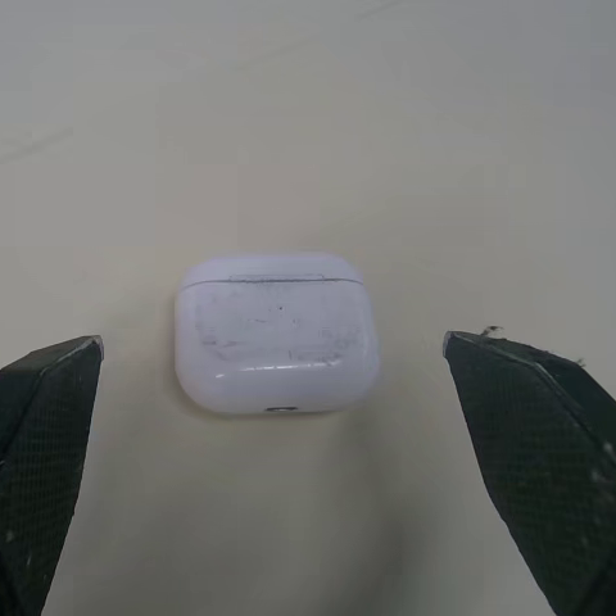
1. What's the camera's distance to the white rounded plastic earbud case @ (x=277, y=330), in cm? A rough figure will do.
I'd estimate 12 cm.
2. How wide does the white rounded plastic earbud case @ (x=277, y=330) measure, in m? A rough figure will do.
0.05 m wide.
